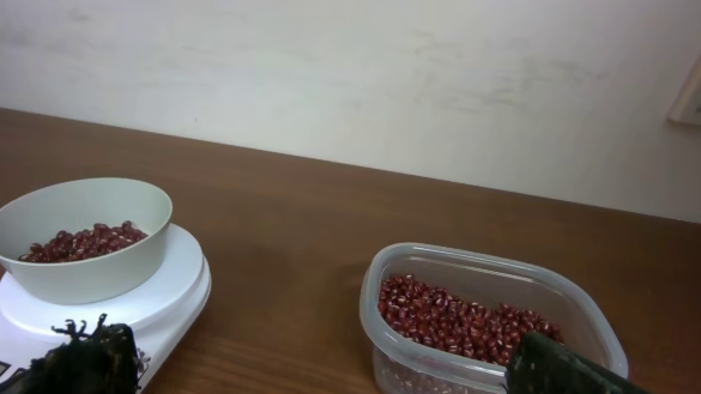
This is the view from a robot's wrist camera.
From the fingertips, the distance to the scale located at (2, 335) comes to 281 millimeters.
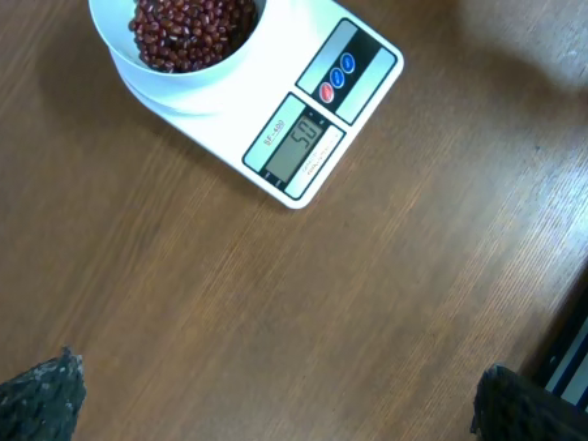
From the fingertips, the distance to the scale located at (278, 111) comes to 270 millimeters.
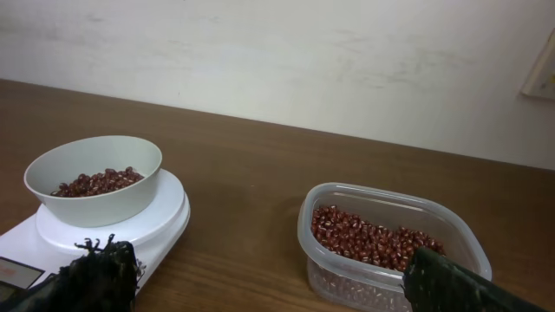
From the fingertips, the distance to the scale located at (39, 250) comes to 281 millimeters.
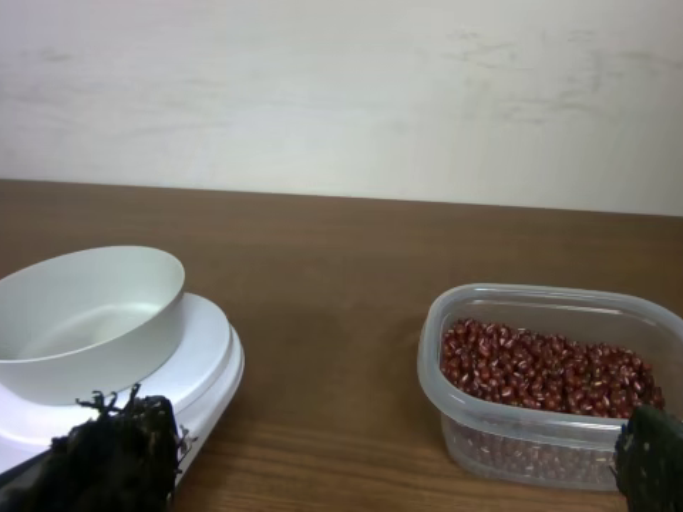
From the fingertips, the distance to the scale located at (4, 427) comes to 282 millimeters.
